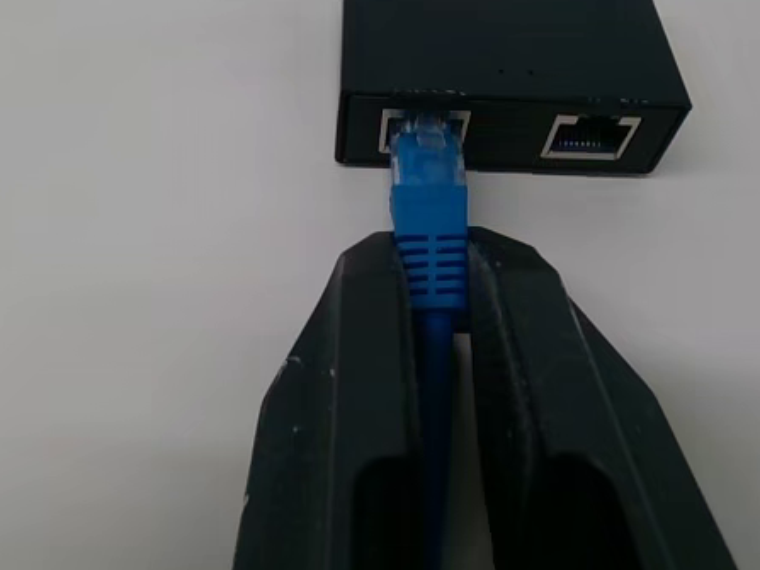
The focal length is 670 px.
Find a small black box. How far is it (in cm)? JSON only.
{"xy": [526, 34], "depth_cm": 10.7}
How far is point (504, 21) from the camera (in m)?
0.11
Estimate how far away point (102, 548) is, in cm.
8.5
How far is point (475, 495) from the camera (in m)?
0.08
